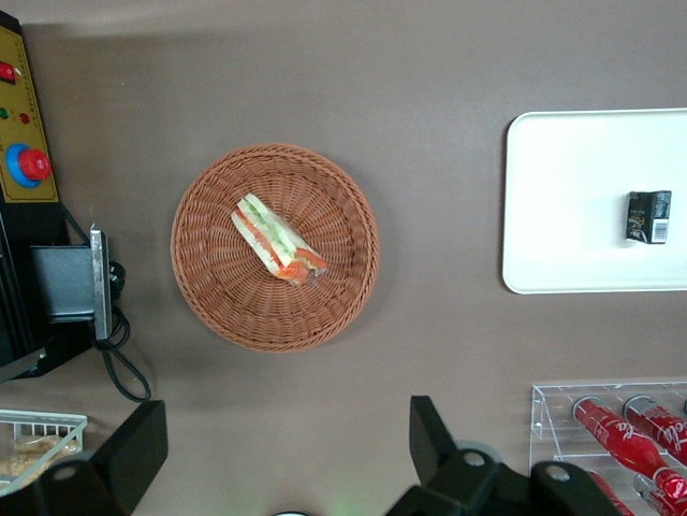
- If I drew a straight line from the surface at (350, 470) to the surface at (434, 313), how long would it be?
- 11.8 inches
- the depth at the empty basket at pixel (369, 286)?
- The camera can't see the empty basket from here.
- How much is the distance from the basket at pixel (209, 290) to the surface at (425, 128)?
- 15.6 inches
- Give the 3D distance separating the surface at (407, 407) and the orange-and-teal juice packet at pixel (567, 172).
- I'd need a view that shows the orange-and-teal juice packet, and this one doesn't.
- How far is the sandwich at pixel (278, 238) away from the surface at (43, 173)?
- 14.0 inches
